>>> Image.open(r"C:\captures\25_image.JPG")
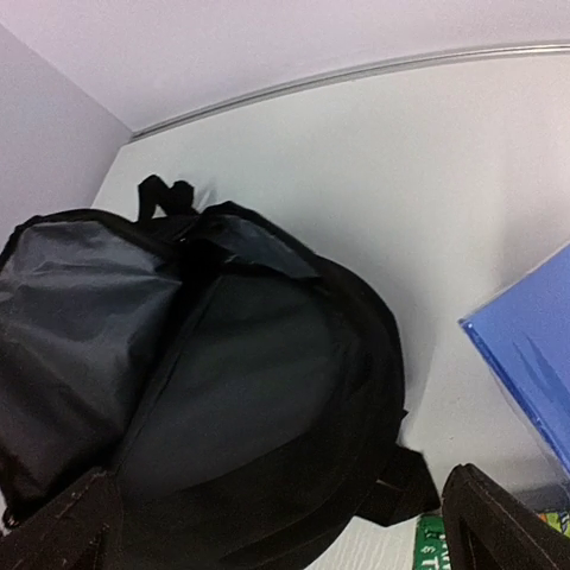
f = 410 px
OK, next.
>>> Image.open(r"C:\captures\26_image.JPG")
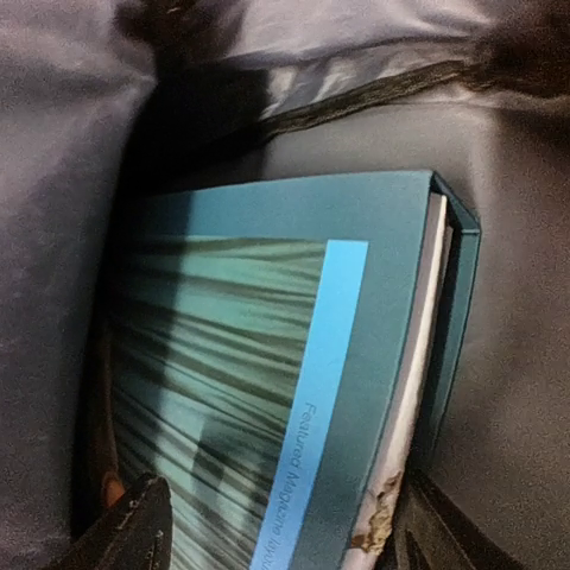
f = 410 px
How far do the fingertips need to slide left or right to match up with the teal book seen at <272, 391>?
Left by 0.005 meters
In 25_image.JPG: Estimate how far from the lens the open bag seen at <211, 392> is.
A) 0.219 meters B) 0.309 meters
B) 0.309 meters
